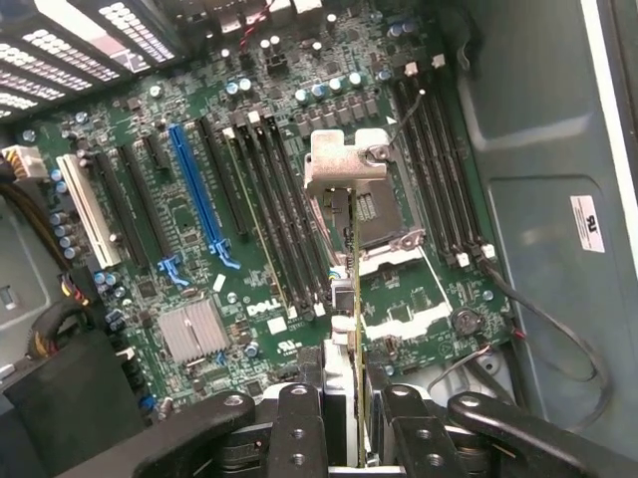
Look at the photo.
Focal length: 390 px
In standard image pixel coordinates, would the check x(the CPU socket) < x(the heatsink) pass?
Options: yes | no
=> no
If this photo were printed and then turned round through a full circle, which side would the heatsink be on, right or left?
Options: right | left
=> left
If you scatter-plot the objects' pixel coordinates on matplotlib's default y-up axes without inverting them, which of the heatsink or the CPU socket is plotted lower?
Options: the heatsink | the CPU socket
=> the CPU socket
